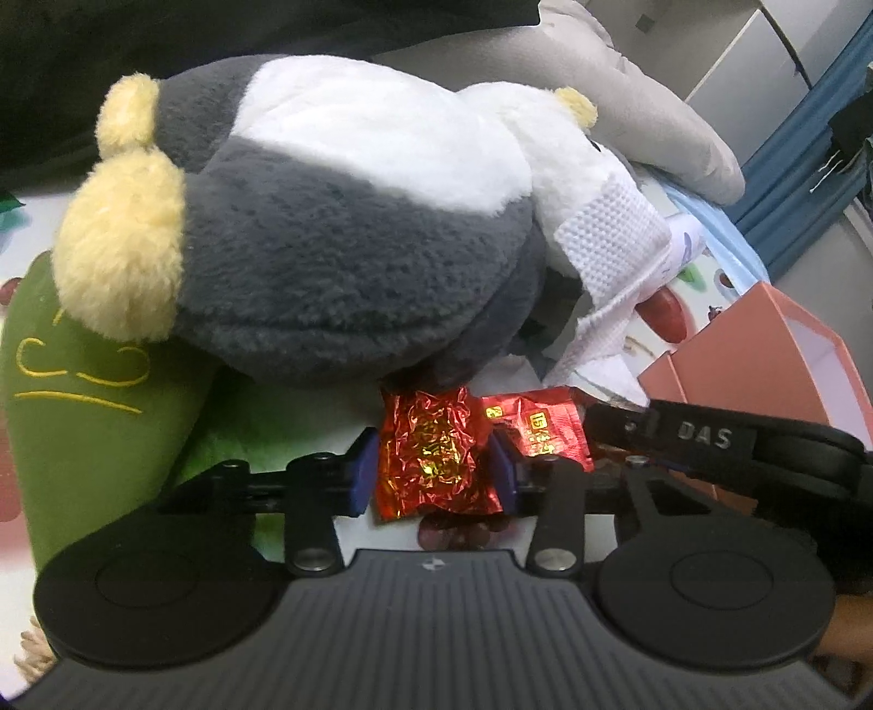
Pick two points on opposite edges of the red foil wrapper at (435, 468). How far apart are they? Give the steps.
Real span ≈ 4.7 cm
Edge pixels: (432, 395), (438, 509)
Span in pixels = √((438 − 432)² + (509 − 395)²) = 114 px
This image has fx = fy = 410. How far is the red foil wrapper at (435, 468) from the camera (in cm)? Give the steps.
Depth = focal length × real span / span in pixels = 410 × 4.7 / 114 = 16.9 cm
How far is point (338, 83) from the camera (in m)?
0.127
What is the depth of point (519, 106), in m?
0.183
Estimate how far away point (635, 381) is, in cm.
27.1
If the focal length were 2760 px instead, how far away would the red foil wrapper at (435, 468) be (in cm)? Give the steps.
Depth = focal length × real span / span in pixels = 2760 × 4.7 / 114 = 113.8 cm
